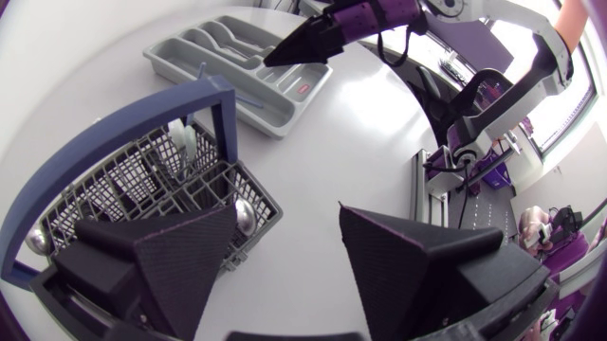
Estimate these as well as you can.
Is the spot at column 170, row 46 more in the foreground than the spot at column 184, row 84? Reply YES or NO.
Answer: NO.
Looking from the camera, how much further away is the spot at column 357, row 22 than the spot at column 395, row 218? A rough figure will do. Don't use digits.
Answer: Fourteen centimetres.
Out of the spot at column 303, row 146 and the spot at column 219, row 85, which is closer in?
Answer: The spot at column 219, row 85.
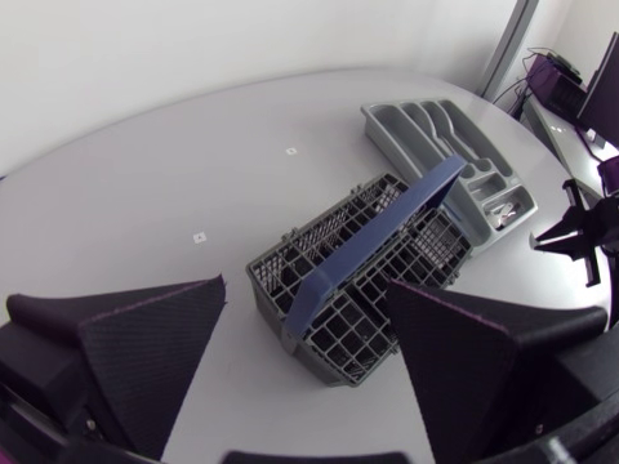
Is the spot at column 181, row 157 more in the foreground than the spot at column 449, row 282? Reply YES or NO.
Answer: NO.
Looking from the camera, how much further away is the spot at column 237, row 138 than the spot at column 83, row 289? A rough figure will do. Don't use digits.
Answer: Twenty centimetres.
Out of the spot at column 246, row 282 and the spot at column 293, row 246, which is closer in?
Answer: The spot at column 293, row 246.
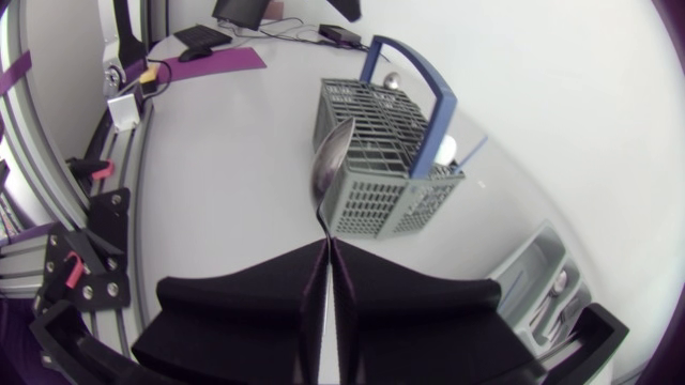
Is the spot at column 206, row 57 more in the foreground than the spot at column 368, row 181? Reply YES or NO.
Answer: NO.
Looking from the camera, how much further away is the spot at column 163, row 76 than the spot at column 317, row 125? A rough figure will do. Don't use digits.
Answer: Sixteen centimetres.
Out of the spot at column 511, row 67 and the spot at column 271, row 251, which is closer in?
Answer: The spot at column 271, row 251.
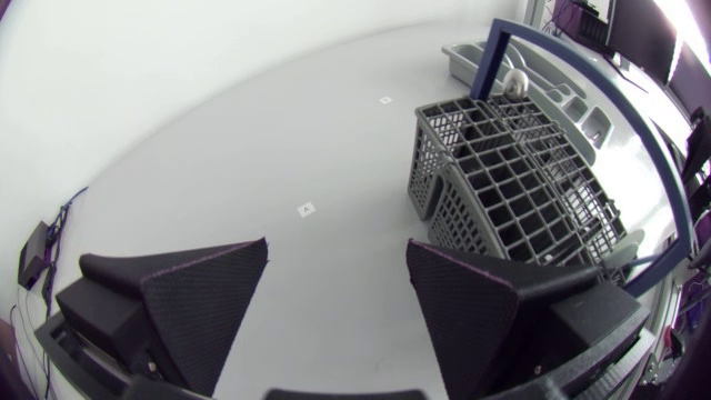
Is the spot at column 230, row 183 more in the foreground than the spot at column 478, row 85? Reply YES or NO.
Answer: NO.
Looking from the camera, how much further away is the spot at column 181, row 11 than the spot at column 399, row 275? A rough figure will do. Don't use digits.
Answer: Eight centimetres.
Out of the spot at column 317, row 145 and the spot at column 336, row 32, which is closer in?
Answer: The spot at column 317, row 145.
